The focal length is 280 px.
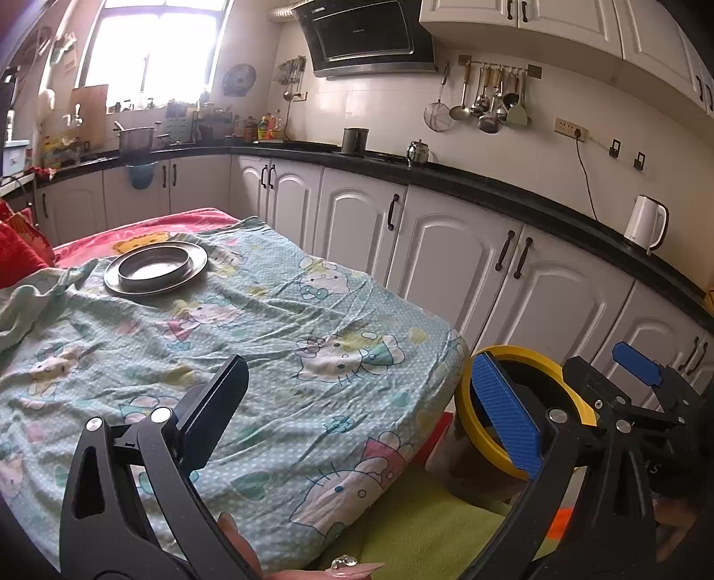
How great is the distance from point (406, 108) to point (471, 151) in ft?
1.453

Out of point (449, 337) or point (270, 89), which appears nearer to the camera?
point (449, 337)

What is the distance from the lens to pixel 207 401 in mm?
76

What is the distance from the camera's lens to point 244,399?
0.225 metres

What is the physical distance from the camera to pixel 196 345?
0.896ft

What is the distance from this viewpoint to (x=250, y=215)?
1.498 meters

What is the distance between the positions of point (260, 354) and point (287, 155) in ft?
3.648

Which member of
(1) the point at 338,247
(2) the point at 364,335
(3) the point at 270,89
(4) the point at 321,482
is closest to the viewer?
(4) the point at 321,482

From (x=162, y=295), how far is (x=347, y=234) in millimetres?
823

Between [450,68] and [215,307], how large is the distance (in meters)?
1.519

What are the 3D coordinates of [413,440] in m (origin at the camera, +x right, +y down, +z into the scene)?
(0.054, 0.148, 0.227)

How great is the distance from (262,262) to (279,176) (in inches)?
37.36

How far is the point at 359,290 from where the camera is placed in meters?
0.446

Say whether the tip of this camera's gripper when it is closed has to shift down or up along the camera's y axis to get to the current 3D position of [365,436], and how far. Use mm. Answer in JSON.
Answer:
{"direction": "down", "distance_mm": 98}

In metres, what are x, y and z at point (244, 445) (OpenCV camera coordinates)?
(-0.092, 0.134, 0.185)

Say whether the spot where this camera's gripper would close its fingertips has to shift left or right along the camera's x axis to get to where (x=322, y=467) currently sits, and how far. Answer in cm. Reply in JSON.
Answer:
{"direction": "left", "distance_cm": 2.7}

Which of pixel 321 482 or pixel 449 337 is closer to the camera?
pixel 321 482

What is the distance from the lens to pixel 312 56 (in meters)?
1.401

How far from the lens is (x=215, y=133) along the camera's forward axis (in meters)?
1.658

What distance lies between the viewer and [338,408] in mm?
243

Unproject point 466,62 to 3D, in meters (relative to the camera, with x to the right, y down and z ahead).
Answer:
(0.561, -1.139, 0.979)

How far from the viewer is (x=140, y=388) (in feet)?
0.635

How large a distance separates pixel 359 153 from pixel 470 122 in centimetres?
60.1

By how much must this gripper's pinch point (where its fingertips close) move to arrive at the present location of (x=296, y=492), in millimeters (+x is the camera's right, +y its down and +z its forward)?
(-45, 122, 29)

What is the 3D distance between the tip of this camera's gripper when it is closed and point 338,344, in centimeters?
19.9

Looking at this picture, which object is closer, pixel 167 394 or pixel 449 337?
pixel 167 394

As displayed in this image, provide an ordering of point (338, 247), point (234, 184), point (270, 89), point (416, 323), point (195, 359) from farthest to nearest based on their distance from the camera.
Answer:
1. point (270, 89)
2. point (234, 184)
3. point (338, 247)
4. point (416, 323)
5. point (195, 359)
